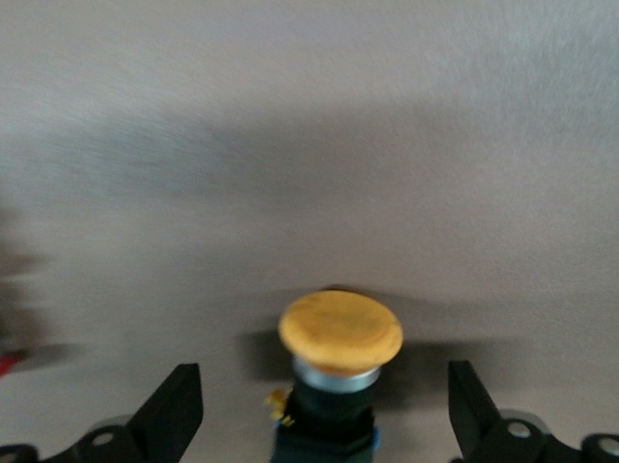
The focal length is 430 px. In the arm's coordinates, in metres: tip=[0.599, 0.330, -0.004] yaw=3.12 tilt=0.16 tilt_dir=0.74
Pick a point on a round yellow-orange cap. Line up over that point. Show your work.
Round yellow-orange cap: pixel (342, 332)
Where the gripper would land: (325, 370)
Gap right in the image ≈ 0.010 m
Gap up in the image ≈ 0.030 m
Image right, in the arm's axes = (cos(yaw), sin(yaw)) = (cos(3.12), sin(3.12)) = (-1.000, 0.022)
Image up, in the arm's axes = (-sin(yaw), cos(yaw)) = (-0.022, -1.000)
Move = gap right × image right + gap up × image up = 0.010 × (-1.000, 0.022) + 0.030 × (-0.022, -1.000) = (-0.011, -0.030) m
Target = tip + move = (0.599, 0.330) + (-0.011, -0.030) = (0.588, 0.300) m
Length of the move = √((-0.011)² + (-0.030)²) = 0.032 m
Lined up before moving (within 0.02 m)? 0.032 ≥ 0.02, so no
